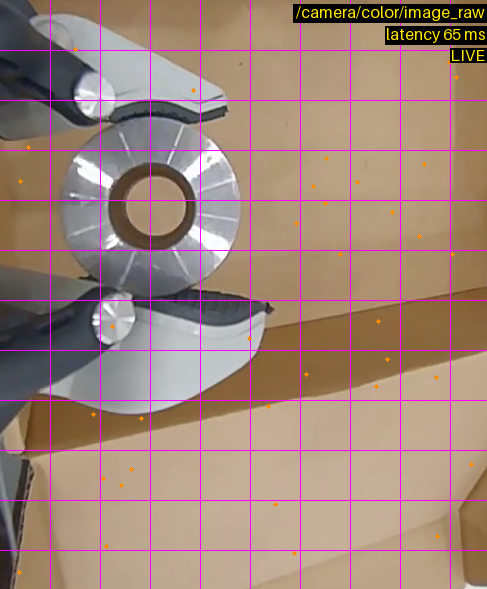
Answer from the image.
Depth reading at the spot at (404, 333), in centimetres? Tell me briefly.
30.3 cm.
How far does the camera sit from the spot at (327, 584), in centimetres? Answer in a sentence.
The spot at (327, 584) sits about 39.7 cm away.
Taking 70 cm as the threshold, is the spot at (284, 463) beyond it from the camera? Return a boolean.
False
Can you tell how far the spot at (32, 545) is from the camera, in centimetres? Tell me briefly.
Roughly 21.3 cm.
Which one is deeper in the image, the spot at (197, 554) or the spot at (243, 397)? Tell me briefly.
The spot at (197, 554).
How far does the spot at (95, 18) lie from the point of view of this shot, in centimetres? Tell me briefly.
Approximately 22.3 cm.
